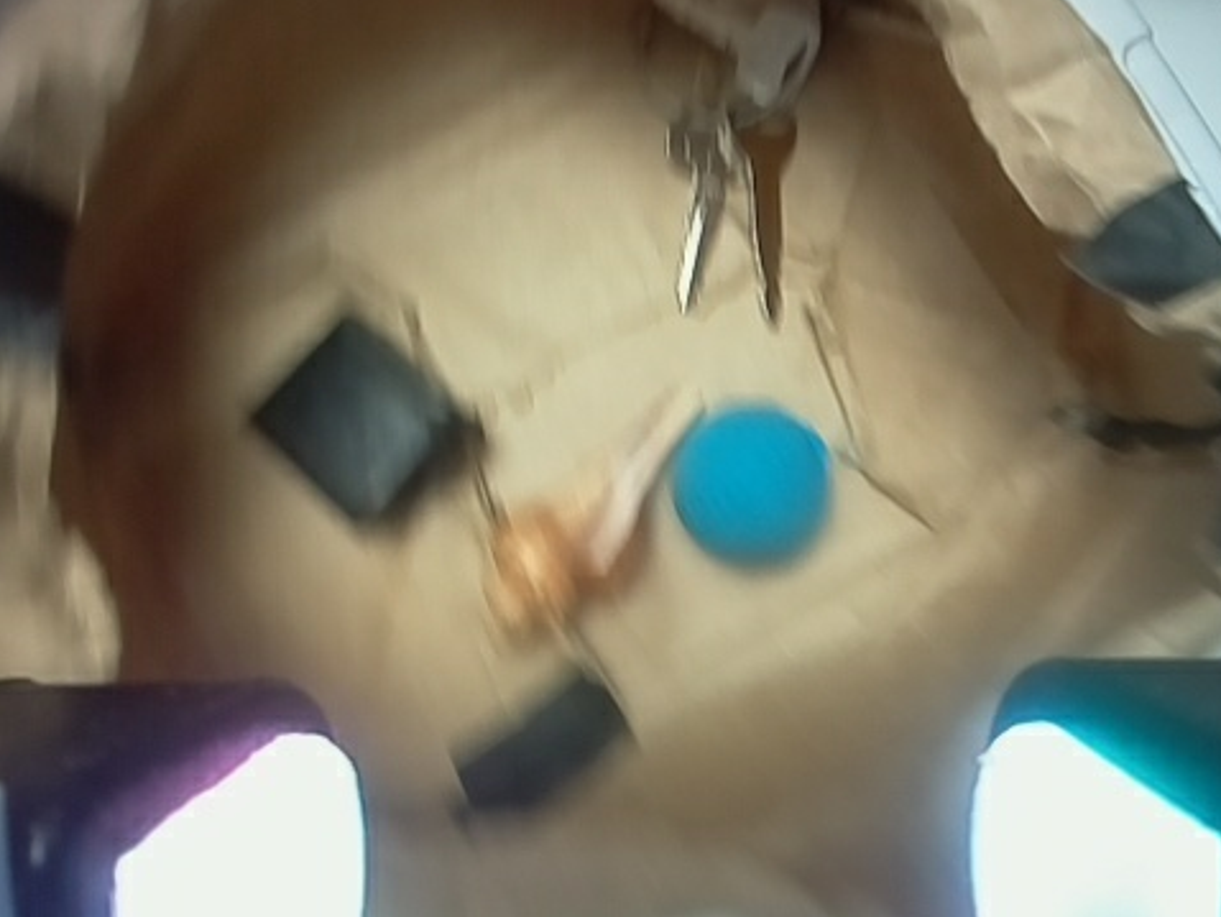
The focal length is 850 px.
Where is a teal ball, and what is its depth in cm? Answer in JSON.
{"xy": [752, 489], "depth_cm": 21.1}
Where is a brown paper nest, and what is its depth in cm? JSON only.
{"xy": [203, 47], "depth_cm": 18.5}
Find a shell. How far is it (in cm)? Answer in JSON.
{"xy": [581, 535], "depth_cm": 22.6}
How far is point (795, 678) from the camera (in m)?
0.225
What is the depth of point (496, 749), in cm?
22.7
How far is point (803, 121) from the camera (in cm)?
24.1
